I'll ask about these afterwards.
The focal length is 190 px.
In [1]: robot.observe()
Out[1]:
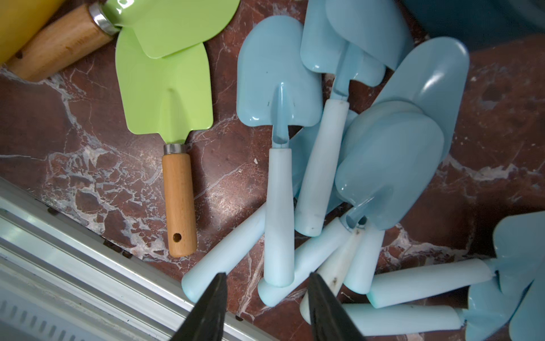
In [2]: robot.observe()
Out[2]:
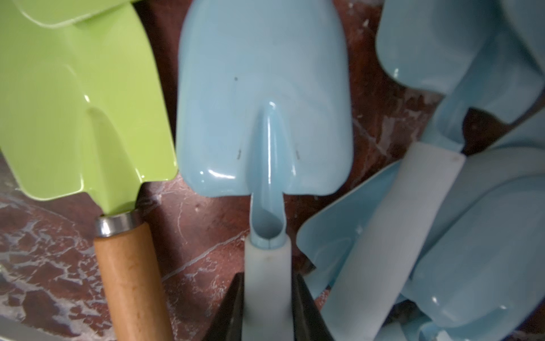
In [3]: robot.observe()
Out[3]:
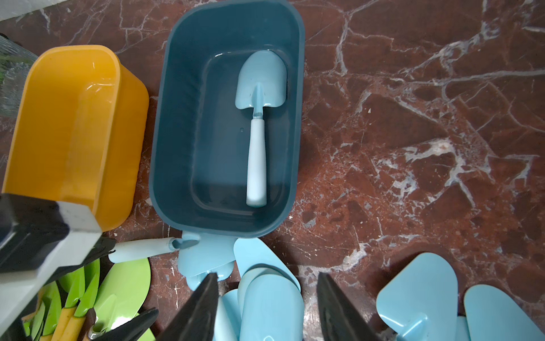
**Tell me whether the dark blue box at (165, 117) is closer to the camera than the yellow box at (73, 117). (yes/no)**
yes

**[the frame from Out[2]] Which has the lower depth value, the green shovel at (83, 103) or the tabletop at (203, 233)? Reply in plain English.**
I'd say the green shovel.

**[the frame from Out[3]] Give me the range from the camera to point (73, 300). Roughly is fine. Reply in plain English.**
I'd say 28 centimeters.

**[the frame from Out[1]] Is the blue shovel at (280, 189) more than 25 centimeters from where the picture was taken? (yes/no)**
no

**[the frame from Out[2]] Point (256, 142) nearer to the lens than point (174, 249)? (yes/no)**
yes

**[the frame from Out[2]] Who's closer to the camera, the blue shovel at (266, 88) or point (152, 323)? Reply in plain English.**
The blue shovel at (266, 88) is nearer the lens.

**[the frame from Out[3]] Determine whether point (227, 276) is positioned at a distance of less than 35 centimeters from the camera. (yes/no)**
yes

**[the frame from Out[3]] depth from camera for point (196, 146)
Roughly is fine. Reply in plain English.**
28 centimeters, roughly.

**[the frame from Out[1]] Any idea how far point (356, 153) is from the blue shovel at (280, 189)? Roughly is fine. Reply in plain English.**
Best guess: 7 centimeters.

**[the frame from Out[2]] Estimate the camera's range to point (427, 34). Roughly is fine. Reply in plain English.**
Maybe 7 centimeters.

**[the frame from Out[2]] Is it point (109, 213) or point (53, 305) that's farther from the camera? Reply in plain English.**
Point (53, 305) lies farther out.

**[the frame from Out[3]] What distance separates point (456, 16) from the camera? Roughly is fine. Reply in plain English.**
About 23 centimeters from the camera.

